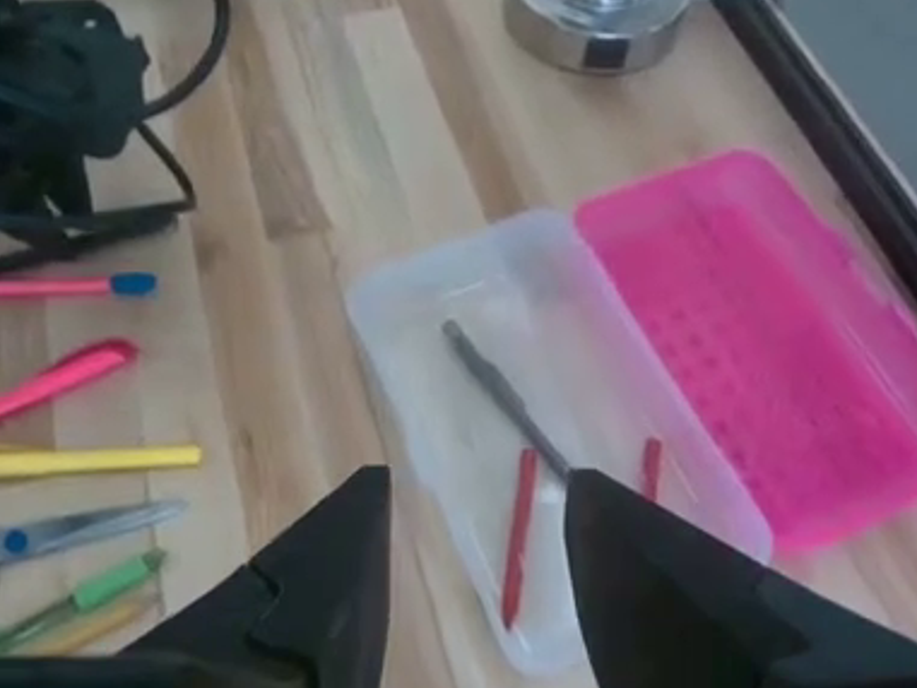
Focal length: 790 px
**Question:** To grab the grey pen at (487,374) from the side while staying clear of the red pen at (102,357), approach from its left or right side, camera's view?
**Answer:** right

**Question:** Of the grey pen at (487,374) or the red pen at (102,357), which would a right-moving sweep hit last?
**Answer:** the grey pen

